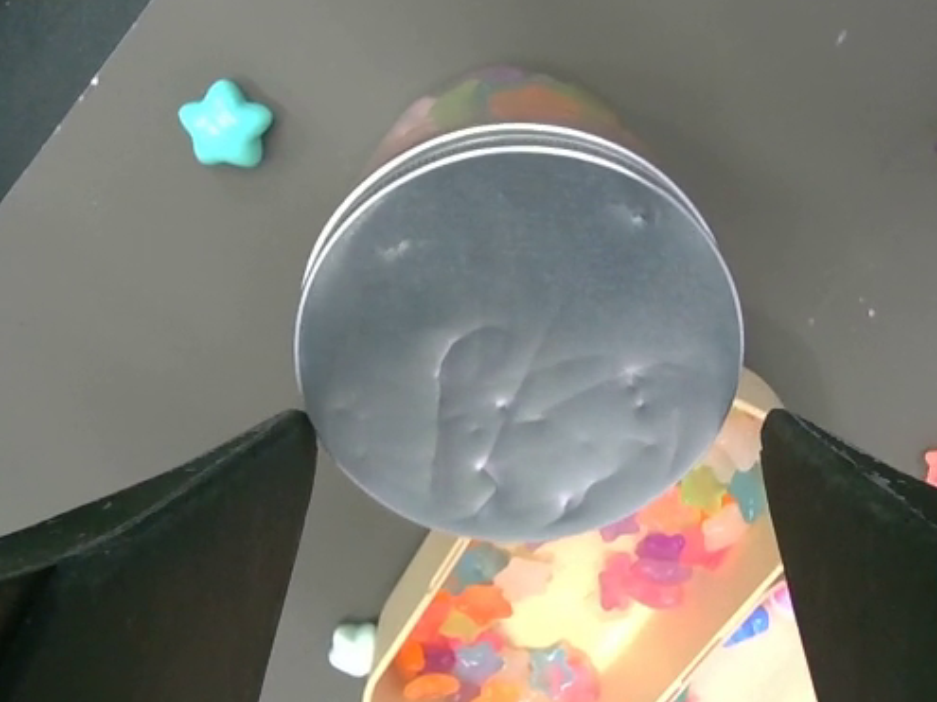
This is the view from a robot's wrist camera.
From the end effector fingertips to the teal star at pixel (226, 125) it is 0.13 metres.
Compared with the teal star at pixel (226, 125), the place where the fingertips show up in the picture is lower.
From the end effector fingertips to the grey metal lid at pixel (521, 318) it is 0.03 metres.
